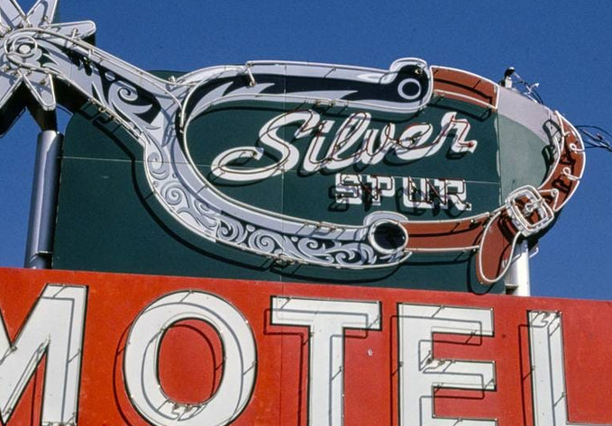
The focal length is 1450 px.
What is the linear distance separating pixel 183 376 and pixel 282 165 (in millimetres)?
2640

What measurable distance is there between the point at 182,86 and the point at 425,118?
2.65 meters

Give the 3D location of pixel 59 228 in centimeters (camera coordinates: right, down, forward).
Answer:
(-250, 16, 1475)

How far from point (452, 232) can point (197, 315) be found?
2.89m

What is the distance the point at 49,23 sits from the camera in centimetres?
1562

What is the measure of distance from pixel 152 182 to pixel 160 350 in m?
1.92

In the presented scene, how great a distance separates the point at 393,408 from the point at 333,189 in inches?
98.1

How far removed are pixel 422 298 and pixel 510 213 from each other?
145 centimetres

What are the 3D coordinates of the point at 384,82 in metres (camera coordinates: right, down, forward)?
(0.86, -1.43, 15.89)

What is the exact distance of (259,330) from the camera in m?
14.3

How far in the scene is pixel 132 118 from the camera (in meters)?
15.3

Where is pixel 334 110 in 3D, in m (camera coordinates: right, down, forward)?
(0.31, -1.11, 15.68)

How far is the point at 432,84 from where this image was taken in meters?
15.9

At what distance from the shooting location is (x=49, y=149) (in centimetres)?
1519

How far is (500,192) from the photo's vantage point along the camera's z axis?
1547cm

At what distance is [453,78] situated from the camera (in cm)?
1601

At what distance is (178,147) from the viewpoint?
1527cm

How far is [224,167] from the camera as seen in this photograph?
15233 millimetres
